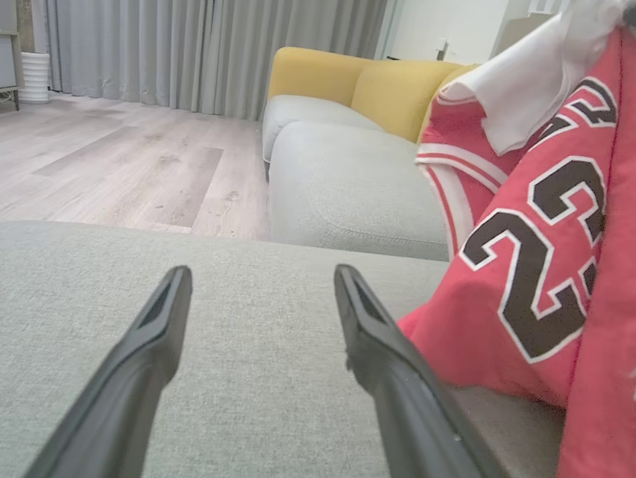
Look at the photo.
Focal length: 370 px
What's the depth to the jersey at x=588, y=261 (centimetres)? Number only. 21.3
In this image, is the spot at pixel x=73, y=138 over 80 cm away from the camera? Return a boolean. true
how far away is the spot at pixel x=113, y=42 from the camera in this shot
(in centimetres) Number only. 301.2
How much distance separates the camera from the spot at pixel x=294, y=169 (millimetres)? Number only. 944
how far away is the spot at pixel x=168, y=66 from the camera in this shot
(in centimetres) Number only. 317.8
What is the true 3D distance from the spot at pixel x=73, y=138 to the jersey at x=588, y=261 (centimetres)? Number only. 229.4
